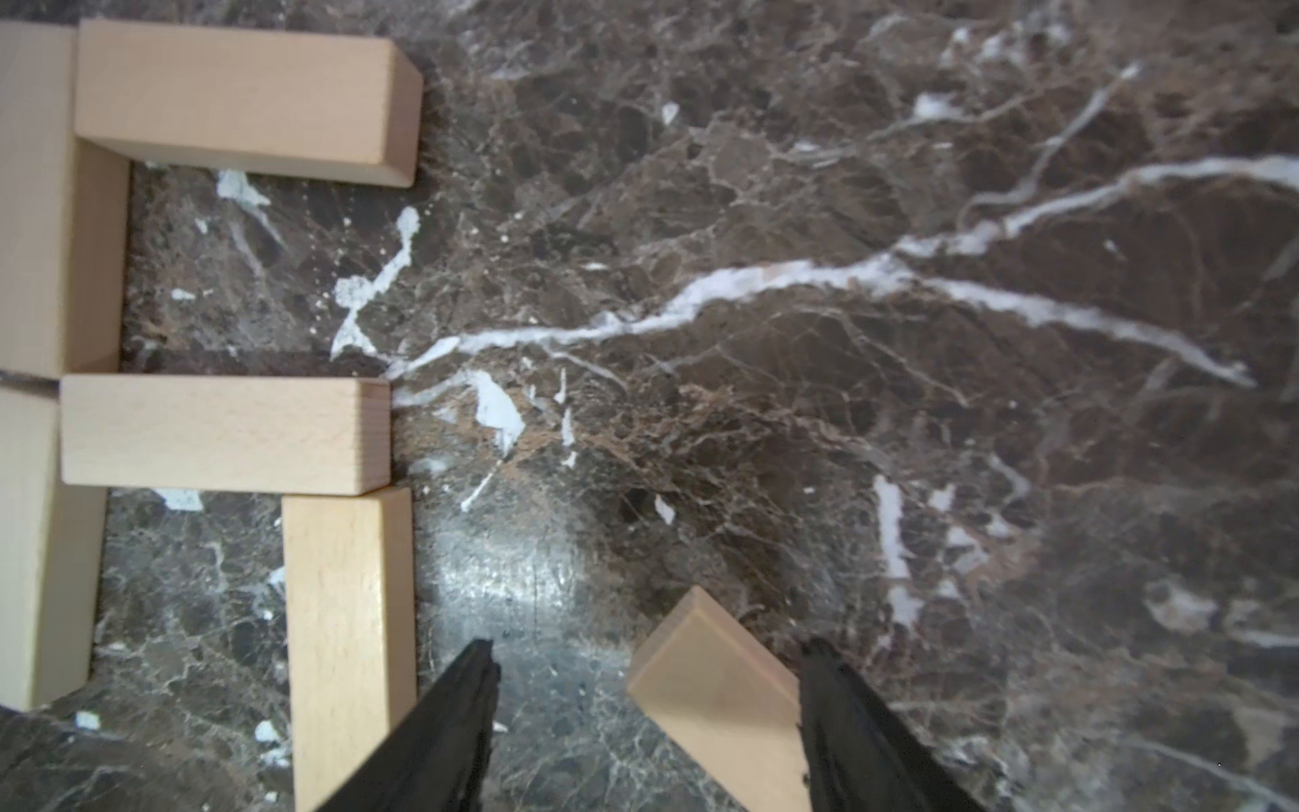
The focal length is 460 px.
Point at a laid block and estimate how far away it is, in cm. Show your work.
Pixel: (277, 435)
Endpoints: (224, 490), (226, 377)
Size in pixels = √((226 − 224)² + (490 − 377)²) = 113 px
Actual size ≈ 2.9 cm
Distance from the camera = focal length × actual size ÷ size in pixels = 460 × 2.9 ÷ 113 = 11.8 cm
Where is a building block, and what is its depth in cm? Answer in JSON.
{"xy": [349, 548], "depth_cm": 12.2}
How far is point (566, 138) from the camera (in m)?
0.125
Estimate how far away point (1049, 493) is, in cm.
11.9
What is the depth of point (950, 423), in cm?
12.0
